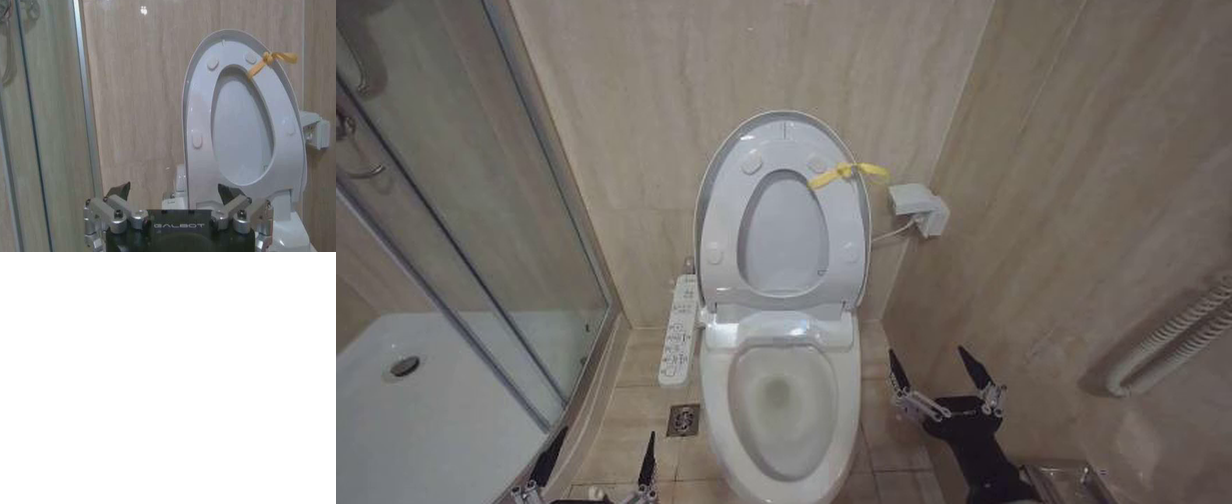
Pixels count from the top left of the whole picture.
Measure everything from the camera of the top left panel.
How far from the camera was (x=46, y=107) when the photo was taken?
2.764 ft

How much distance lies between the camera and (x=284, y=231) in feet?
1.92

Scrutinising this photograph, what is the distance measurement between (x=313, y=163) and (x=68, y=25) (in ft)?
4.17

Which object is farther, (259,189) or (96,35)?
(96,35)

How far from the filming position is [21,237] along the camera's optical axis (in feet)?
1.63

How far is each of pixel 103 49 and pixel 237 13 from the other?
25.60 inches

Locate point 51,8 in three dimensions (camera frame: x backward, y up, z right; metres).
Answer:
(-0.837, 0.400, -0.527)

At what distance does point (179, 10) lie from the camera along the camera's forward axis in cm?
87.6

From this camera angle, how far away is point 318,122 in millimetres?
797

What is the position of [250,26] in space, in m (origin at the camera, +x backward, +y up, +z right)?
(-0.891, 0.357, 0.397)

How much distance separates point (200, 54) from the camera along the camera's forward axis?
626 millimetres

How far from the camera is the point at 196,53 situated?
2.035 ft

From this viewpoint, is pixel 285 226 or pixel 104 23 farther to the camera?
pixel 104 23

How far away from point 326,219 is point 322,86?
0.47 metres

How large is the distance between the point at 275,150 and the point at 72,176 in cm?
78.8

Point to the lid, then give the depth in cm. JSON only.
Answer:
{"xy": [195, 89], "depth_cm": 60.2}

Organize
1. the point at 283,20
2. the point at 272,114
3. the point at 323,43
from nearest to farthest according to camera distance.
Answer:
1. the point at 272,114
2. the point at 323,43
3. the point at 283,20

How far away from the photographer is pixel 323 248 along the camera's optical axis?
34.53 inches
